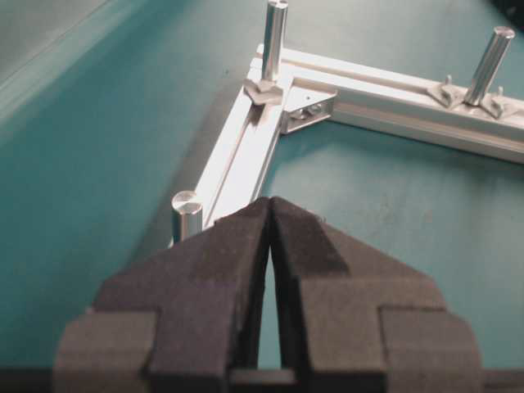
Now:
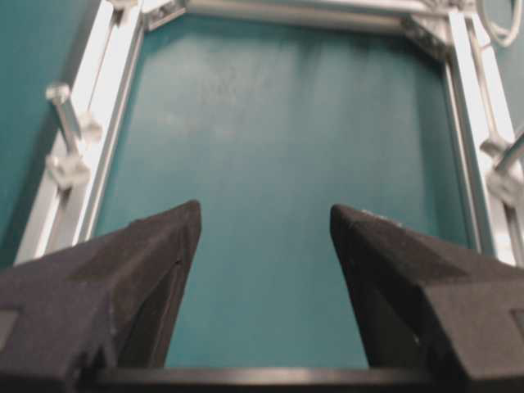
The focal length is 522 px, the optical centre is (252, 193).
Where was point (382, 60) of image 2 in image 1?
out of view
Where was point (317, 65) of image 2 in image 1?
[493, 200]
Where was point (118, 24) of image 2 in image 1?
[254, 124]
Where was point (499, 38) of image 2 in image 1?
out of view
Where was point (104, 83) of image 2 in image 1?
[232, 191]
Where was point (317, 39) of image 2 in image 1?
[490, 169]
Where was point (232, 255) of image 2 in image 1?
out of view
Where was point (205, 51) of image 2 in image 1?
[351, 168]
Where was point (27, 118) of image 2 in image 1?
[128, 222]
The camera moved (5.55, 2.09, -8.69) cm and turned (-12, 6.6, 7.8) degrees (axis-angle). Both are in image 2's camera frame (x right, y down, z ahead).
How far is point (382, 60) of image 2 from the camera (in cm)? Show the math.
In image 1: out of view, so can't triangulate
Estimated depth: about 43.0 cm
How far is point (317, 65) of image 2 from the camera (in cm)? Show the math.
In image 1: (493, 200)
Lens distortion: small
Without the rotation = (493, 200) rotated by (12, -6.6, -7.8) degrees = (420, 63)
Disparity in x = 420 - 317 = 103 px
Pixels from centre = 420 - 252 = 168 px
Depth = (focal length * move right - pixels from centre * move ahead) / disparity = (522 * 5.55 - 168 * (-8.69)) / 103 = (2897.1 - (-1459.92)) / 103 = 4357.02 / 103 = 42.3 cm
